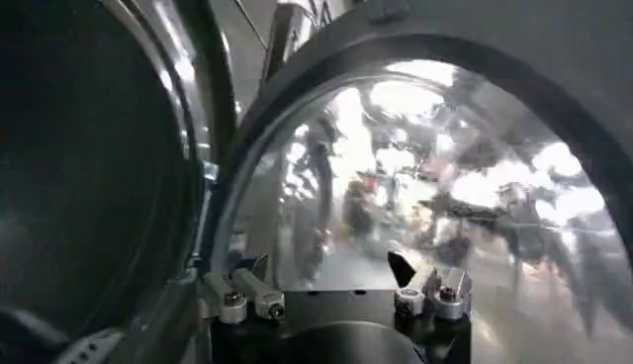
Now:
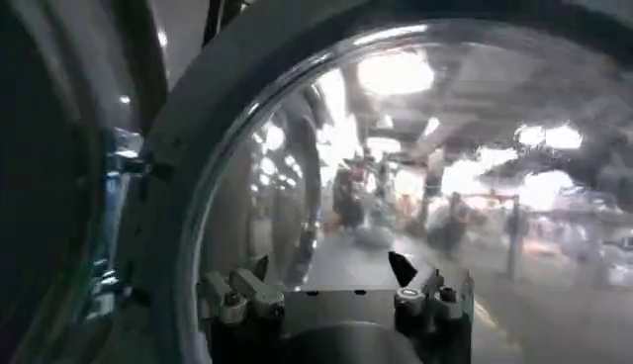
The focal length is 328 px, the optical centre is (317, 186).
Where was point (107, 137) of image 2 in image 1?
[200, 167]
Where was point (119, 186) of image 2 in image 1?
[204, 198]
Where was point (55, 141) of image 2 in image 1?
[173, 170]
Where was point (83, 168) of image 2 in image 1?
[186, 187]
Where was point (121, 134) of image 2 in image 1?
[207, 165]
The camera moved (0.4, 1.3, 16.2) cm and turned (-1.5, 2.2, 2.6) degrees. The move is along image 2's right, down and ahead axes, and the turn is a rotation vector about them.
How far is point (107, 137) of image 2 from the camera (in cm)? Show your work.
Same point in image 1: (200, 167)
Lens distortion: small
Corrected for the turn = (200, 167) rotated by (1.5, -2.2, -2.6) degrees = (184, 164)
Shift in x = 184 - 107 = 77 px
Pixels from centre = 184 - 317 = -133 px
Depth = (focal length * move right - pixels from centre * move ahead) / shift = (328 * 0.4 - (-133) * 16.2) / 77 = (131.2 - (-2154.6)) / 77 = 2285.8 / 77 = 29.7 cm
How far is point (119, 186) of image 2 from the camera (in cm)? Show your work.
Same point in image 1: (204, 198)
Lens distortion: small
Corrected for the turn = (204, 198) rotated by (1.5, -2.2, -2.6) degrees = (190, 195)
Shift in x = 190 - 119 = 71 px
Pixels from centre = 190 - 317 = -127 px
Depth = (focal length * move right - pixels from centre * move ahead) / shift = (328 * 0.4 - (-127) * 16.2) / 71 = (131.2 - (-2057.4)) / 71 = 2188.6 / 71 = 30.8 cm
